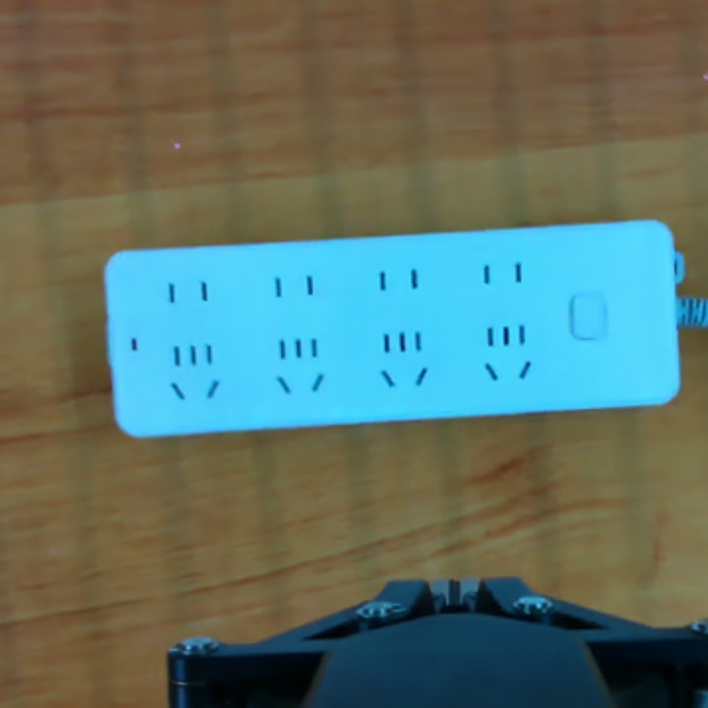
- How about the power strip at column 482, row 323, does it exceed 0.03 meters across? Yes or no?
- yes
- Estimate the actual length of the power strip at column 482, row 323.
- 0.224 meters
- How far apart are the button at column 587, row 323 and the power strip at column 482, row 323 in real space, point to point?
- 0.042 meters
